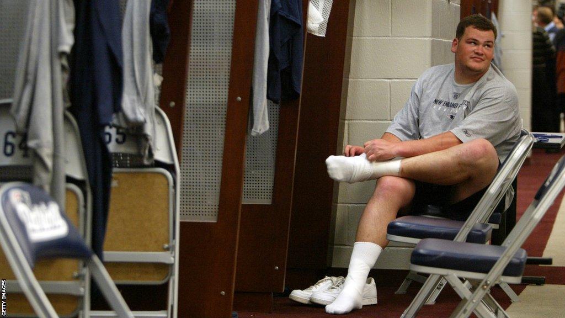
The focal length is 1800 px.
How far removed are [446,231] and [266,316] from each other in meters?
0.94

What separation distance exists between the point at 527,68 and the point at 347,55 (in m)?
11.8

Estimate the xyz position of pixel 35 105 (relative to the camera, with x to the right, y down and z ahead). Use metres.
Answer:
(-0.69, -0.15, 5.02)

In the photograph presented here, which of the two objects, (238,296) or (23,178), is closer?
(23,178)

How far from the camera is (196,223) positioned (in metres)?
6.82

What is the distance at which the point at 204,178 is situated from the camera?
684 centimetres

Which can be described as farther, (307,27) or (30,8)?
(307,27)

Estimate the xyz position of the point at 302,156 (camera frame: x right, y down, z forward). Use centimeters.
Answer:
(10, -1, 877)

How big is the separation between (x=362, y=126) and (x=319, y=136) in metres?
0.36

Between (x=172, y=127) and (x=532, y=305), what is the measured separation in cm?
204

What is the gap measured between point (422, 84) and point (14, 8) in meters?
2.95

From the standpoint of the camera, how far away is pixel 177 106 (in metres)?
6.51

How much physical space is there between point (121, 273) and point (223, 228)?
71cm

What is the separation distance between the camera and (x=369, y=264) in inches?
290

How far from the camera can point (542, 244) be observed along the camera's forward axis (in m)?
11.4

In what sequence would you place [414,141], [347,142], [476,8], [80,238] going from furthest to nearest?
[476,8], [347,142], [414,141], [80,238]

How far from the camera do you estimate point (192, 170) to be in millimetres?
6863

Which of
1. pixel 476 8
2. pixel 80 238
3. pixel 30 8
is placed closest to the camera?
pixel 80 238

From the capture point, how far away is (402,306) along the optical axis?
309 inches

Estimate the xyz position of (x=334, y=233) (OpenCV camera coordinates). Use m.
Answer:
(0.26, 0.37, 9.02)

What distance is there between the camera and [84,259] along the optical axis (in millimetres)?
4316

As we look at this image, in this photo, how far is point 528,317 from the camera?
23.6 ft

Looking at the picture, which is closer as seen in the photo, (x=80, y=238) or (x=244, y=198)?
(x=80, y=238)
